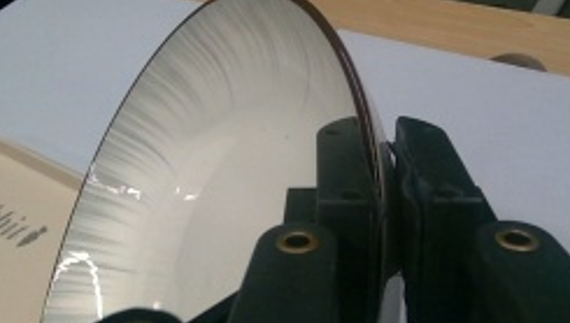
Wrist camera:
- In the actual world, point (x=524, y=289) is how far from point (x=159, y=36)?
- 48.1 centimeters.
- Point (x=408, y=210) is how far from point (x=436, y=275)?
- 1.1 centimeters.
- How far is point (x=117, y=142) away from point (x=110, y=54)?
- 29.9 centimeters.
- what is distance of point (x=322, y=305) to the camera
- 6.0 centimeters.
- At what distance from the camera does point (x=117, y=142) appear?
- 22.5 centimeters.
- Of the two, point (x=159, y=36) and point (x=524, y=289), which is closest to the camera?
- Point (x=524, y=289).
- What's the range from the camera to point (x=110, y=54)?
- 49.3 centimeters.
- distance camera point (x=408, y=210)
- 8.3 centimeters.
